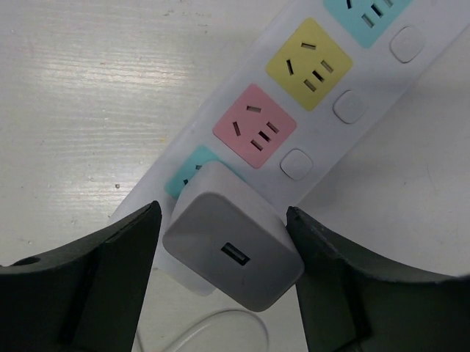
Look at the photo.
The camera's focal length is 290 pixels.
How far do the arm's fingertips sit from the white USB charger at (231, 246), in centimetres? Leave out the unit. 4.2
